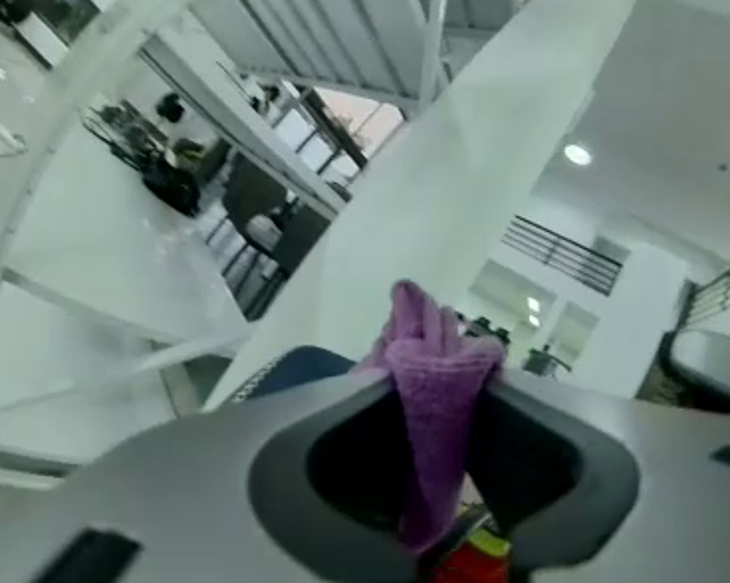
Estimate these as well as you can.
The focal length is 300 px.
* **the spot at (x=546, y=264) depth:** 527.2cm
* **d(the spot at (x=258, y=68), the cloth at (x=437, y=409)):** 194.5cm
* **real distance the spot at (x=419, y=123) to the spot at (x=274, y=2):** 81.2cm
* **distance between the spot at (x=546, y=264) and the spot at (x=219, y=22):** 613.0cm
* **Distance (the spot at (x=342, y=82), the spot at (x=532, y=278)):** 559.3cm
